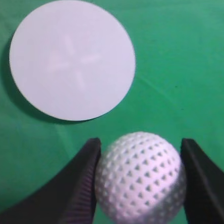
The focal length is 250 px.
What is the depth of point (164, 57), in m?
0.250
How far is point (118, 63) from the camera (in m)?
0.249
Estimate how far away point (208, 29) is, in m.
0.245
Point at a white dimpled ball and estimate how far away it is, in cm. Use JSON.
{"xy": [140, 177], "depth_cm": 9.5}
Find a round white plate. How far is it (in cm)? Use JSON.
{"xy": [72, 59], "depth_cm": 24.8}
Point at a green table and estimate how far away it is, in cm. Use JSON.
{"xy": [219, 71], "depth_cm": 24.9}
